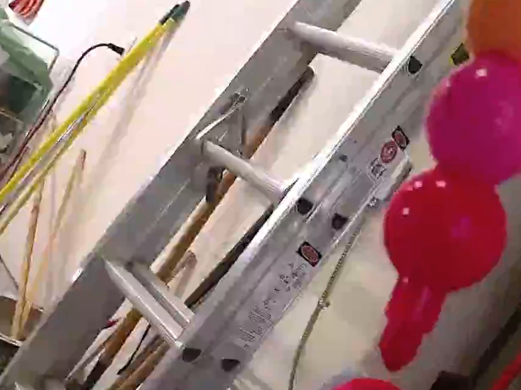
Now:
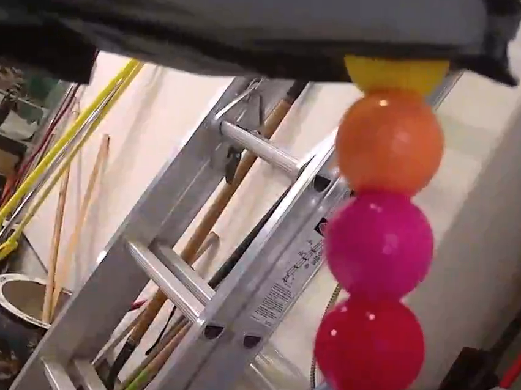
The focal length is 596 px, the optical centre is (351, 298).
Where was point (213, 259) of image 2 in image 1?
[189, 279]
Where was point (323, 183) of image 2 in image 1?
[306, 205]
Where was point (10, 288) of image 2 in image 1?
out of view
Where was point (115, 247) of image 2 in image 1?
[90, 265]
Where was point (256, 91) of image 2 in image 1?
[238, 112]
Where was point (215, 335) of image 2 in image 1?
[192, 358]
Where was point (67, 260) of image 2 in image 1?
[39, 277]
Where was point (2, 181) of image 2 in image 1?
out of view
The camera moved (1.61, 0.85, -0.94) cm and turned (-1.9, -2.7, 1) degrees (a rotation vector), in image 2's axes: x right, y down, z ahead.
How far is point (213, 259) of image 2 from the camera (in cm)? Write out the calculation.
Same point in image 1: (189, 279)
Lens distortion: small
With the camera's turn undone = (189, 279) rotated by (1.9, 2.7, -1) degrees = (218, 262)
Shift in x = 218 - 213 = 5 px, too small to triangulate
Depth by eye ≈ 166.7 cm
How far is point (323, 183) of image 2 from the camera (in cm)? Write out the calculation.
Same point in image 1: (306, 205)
Lens distortion: small
With the camera's turn undone = (306, 205) rotated by (1.9, 2.7, -1) degrees = (332, 185)
Shift in x = 332 - 323 = 9 px, too small to triangulate
Depth by eye ≈ 98.0 cm
